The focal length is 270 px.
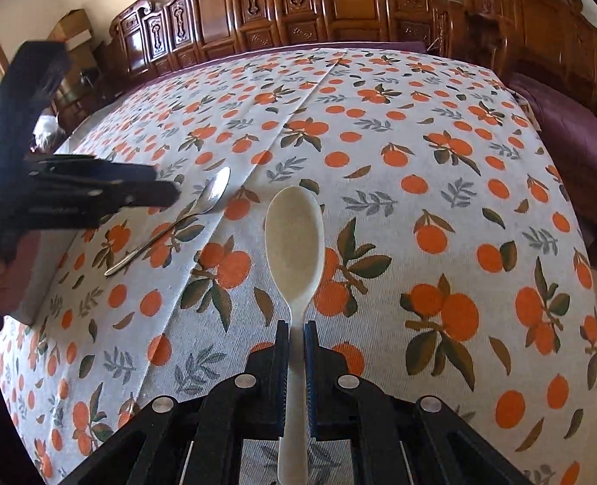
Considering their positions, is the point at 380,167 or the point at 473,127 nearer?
the point at 380,167

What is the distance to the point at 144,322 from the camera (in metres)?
0.156

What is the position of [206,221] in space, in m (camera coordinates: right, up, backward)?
(-0.071, 0.017, -0.199)

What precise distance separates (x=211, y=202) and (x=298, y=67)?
0.334 metres

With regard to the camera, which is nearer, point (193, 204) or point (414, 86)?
point (193, 204)

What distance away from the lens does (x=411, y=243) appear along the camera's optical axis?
154 millimetres

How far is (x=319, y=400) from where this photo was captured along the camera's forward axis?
0.070 metres

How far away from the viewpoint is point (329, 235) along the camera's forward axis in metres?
0.169

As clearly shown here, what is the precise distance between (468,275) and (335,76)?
335mm

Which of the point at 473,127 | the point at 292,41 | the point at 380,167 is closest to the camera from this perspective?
the point at 380,167

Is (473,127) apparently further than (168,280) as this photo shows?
Yes

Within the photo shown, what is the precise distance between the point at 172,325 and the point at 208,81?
0.510 meters

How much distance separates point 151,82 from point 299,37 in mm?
955

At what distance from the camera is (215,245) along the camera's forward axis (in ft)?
0.599

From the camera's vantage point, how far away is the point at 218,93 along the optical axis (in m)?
0.382

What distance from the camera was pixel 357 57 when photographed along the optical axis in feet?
1.277

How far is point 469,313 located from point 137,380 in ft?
0.682

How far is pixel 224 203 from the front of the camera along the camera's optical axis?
206mm

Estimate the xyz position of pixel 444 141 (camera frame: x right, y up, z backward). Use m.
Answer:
(0.136, 0.097, -0.209)

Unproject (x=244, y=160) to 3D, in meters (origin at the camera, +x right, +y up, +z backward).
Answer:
(-0.050, 0.077, -0.237)

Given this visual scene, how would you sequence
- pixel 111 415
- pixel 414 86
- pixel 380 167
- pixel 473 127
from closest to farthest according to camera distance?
pixel 111 415 → pixel 380 167 → pixel 473 127 → pixel 414 86

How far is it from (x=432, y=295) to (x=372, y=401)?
0.289ft

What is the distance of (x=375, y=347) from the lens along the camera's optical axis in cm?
12.3
